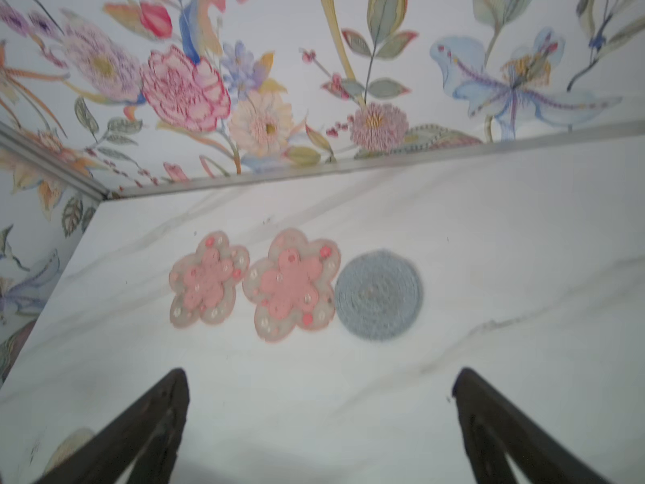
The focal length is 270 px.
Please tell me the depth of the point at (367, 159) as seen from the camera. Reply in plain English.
46.0 centimetres from the camera.

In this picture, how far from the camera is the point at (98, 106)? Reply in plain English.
It's roughly 46.1 centimetres from the lens.

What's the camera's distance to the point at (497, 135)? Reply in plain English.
It's about 39.6 centimetres away.

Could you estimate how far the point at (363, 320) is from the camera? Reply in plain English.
33.4 centimetres.

